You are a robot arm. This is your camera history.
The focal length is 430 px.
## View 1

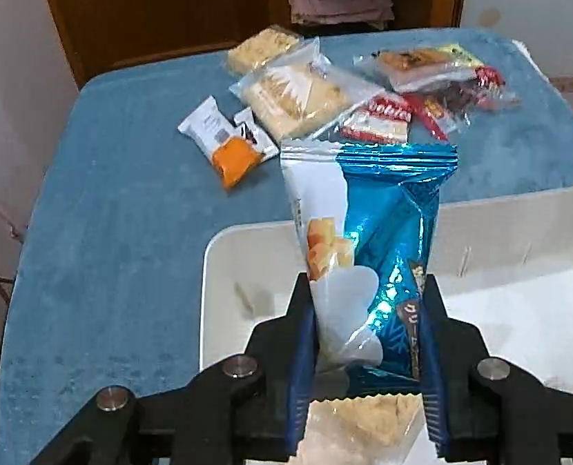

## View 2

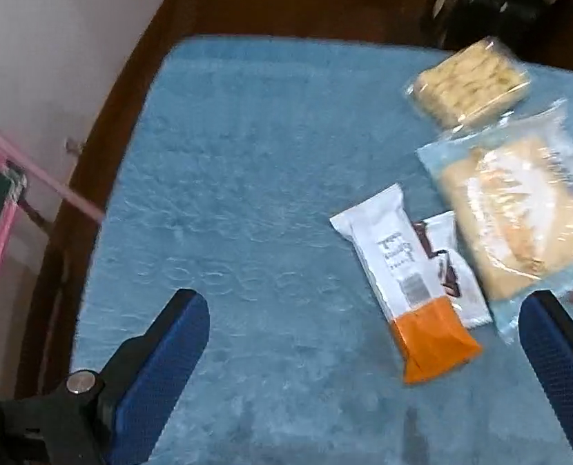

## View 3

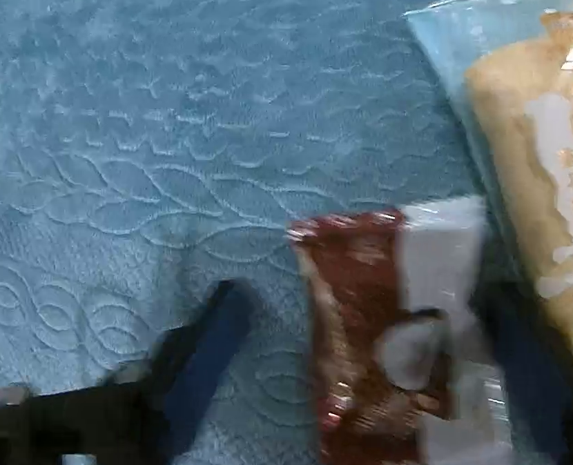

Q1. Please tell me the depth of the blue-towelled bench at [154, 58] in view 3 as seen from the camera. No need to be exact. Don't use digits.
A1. Thirteen centimetres.

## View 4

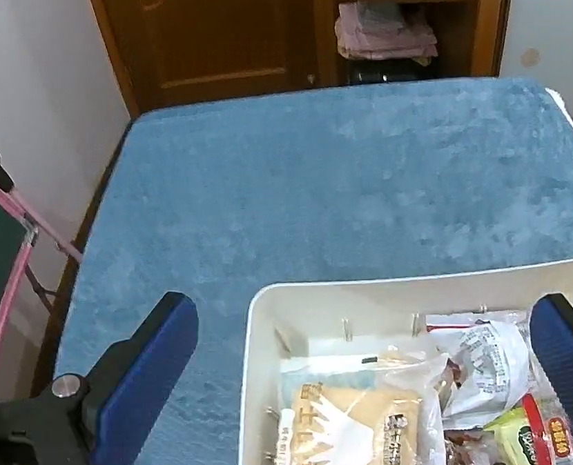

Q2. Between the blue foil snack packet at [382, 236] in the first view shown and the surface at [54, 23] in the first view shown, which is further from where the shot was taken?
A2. The surface at [54, 23] in the first view shown.

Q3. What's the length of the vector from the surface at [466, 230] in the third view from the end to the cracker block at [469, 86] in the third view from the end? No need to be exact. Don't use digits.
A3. Twelve centimetres.

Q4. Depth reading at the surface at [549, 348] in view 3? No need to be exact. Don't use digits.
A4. Seven centimetres.

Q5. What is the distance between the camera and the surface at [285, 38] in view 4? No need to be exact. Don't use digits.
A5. One hundred forty-seven centimetres.

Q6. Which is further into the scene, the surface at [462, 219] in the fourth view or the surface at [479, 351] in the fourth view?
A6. The surface at [462, 219] in the fourth view.

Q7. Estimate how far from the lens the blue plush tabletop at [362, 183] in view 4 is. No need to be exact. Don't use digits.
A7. Forty-nine centimetres.

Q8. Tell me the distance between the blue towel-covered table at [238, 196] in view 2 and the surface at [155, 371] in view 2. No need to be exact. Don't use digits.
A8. Twenty-four centimetres.

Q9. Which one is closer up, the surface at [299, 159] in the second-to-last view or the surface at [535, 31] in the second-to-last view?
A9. The surface at [535, 31] in the second-to-last view.

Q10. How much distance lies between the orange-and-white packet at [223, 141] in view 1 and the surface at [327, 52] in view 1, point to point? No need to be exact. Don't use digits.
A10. Twenty-four centimetres.

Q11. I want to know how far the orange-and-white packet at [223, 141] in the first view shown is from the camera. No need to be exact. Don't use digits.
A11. Forty-two centimetres.

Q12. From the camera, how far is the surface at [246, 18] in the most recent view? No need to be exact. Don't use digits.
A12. One hundred forty-one centimetres.

